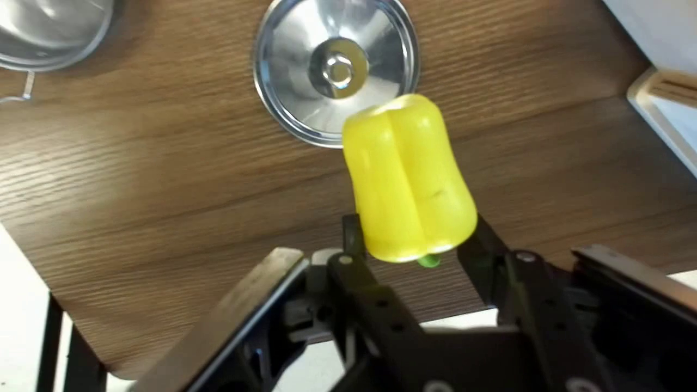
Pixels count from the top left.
<question>Which one is less deep in the scene, the pepper or the desk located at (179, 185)?</question>
<answer>pepper</answer>
<question>How wide is the pepper, for grasping purposes (cm)? Digits only.</question>
<answer>4.1</answer>
<question>distance between the desk and the pepper located at (408, 177) (cm)? Digits only.</question>
<answer>18.9</answer>
<question>The pepper — real length (cm)? Digits only.</question>
<answer>6.1</answer>
<question>What's the camera depth reading for the lid (cm)? Digits only.</question>
<answer>24.1</answer>
